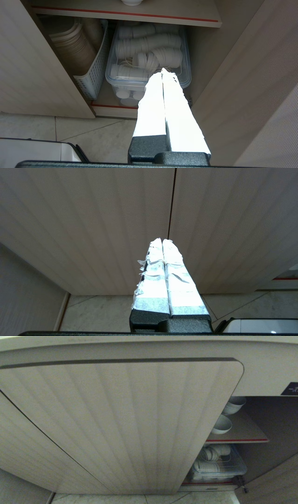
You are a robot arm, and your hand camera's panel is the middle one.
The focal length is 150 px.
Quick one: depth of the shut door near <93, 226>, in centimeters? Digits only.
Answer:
33.2
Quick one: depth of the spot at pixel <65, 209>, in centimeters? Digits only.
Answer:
29.4
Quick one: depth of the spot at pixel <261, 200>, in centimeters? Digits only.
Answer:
27.8
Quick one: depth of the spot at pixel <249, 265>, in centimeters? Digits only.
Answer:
49.0
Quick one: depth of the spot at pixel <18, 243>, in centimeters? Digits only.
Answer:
38.4
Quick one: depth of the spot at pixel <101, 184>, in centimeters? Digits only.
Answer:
25.0
